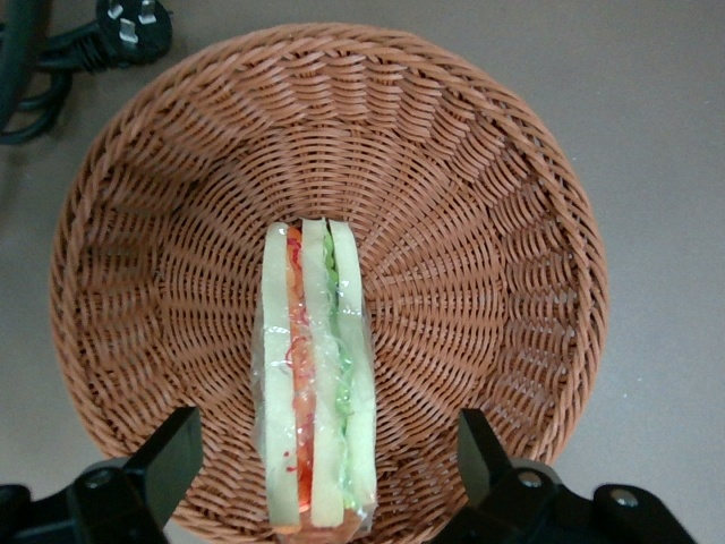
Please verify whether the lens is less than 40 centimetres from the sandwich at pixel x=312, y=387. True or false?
True.
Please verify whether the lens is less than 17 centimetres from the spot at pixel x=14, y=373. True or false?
False.
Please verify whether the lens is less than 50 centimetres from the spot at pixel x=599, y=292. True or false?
True.
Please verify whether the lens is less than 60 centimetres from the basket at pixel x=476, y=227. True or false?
True.
